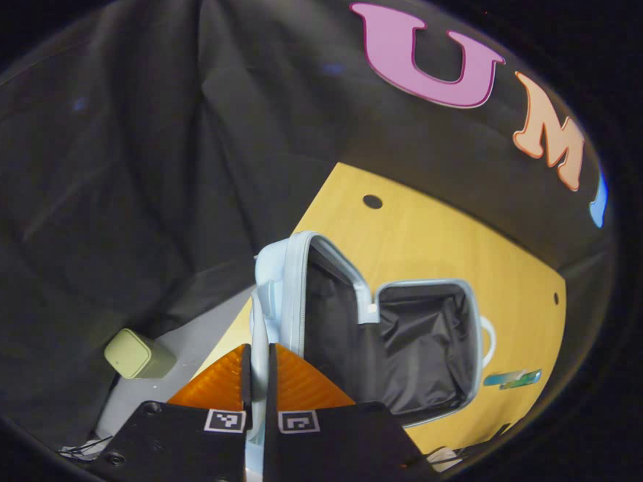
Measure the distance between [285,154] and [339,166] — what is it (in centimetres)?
17.5

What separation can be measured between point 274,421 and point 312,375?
41 mm

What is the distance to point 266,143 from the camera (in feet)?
2.096

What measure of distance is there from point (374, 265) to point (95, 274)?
0.666 m

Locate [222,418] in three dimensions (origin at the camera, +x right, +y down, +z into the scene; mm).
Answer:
(-29, 69, 52)

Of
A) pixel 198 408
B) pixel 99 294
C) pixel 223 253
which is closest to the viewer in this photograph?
pixel 198 408

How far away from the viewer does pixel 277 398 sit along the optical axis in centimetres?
7.6

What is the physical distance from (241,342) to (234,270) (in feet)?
2.065

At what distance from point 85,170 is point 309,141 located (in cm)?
58.0

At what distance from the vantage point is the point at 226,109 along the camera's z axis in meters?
0.523

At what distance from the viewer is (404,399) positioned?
263 millimetres

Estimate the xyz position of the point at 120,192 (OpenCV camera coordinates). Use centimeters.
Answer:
(-44.2, -13.6, 37.4)

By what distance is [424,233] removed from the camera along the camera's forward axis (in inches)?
21.07

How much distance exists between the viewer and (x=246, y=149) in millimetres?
652

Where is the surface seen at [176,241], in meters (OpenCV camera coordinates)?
(-0.447, -0.001, 0.627)

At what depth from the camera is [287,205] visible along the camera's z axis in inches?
33.85

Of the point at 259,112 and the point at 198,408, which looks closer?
the point at 198,408

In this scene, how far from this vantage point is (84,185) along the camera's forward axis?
26.9 cm

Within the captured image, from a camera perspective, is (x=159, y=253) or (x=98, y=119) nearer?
(x=98, y=119)

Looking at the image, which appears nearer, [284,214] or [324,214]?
[324,214]

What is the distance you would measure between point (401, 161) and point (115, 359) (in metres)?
1.177

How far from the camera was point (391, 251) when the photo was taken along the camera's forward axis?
0.486 m

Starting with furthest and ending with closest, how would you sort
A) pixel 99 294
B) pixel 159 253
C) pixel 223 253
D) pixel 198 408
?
pixel 223 253 > pixel 159 253 > pixel 99 294 > pixel 198 408
